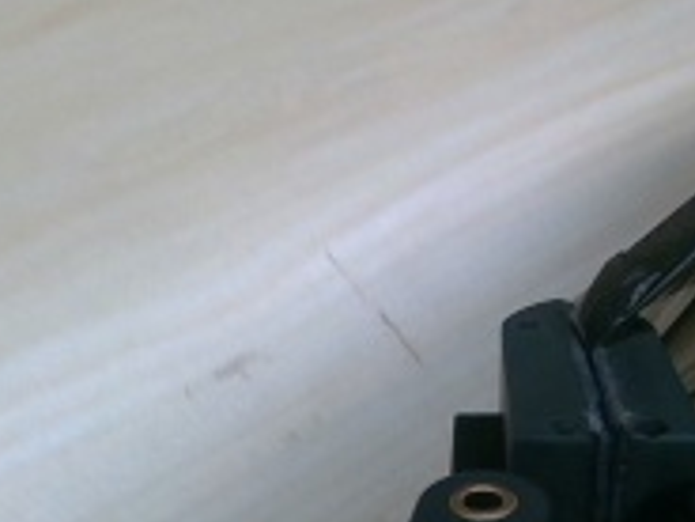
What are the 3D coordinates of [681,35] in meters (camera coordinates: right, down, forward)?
(0.135, -0.092, 0.320)

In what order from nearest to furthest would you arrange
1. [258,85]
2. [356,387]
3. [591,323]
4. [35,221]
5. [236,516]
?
[591,323]
[236,516]
[356,387]
[35,221]
[258,85]

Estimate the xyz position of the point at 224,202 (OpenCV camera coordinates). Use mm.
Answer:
(-36, -17, 262)

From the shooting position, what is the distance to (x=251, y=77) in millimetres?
291

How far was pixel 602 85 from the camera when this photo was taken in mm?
301

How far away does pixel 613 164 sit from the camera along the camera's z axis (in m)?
0.280

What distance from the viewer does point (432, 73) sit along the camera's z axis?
0.977ft

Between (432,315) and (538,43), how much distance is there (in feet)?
0.426

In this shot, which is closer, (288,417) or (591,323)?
(591,323)

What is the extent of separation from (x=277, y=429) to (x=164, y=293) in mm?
52

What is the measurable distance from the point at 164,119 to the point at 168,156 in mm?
16

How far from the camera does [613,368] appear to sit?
90 mm

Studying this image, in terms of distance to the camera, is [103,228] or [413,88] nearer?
[103,228]

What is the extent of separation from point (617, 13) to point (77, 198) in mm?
214

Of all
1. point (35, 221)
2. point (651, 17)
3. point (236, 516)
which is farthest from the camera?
point (651, 17)

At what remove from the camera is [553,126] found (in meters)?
0.288

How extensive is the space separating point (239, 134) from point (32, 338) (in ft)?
0.293

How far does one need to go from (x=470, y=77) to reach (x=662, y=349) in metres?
0.218

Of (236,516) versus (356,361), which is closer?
(236,516)

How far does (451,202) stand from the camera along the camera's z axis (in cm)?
26.7

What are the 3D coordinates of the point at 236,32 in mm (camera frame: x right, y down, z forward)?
(-37, -79, 303)

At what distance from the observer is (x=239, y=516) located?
208 millimetres

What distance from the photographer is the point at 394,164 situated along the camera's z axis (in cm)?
27.4
